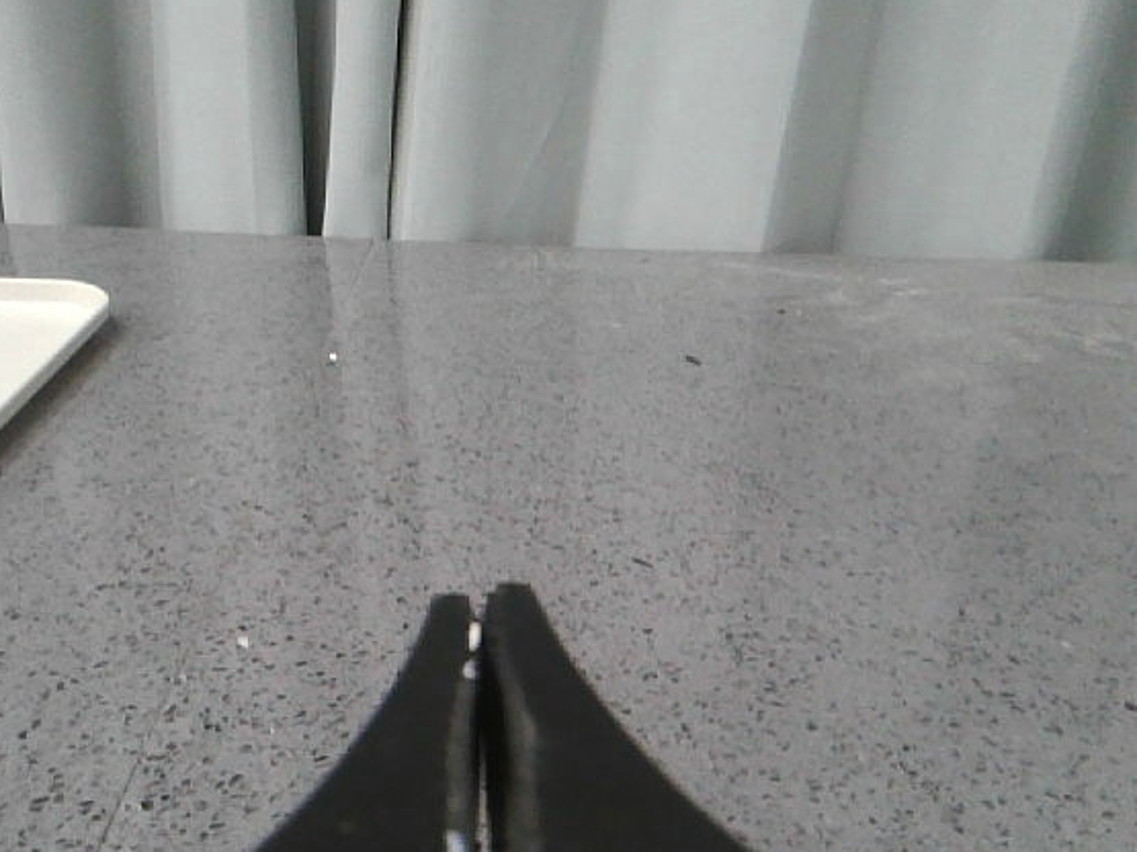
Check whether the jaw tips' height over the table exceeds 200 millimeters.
no
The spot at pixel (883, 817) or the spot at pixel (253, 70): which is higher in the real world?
spot at pixel (253, 70)
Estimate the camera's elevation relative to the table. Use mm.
164
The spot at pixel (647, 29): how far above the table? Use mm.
128
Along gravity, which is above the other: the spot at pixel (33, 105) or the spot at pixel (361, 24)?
spot at pixel (361, 24)
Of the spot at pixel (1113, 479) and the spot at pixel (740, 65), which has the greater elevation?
spot at pixel (740, 65)
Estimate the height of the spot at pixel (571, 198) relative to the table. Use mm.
27
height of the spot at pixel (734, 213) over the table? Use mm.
24
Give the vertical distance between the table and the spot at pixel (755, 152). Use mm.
62
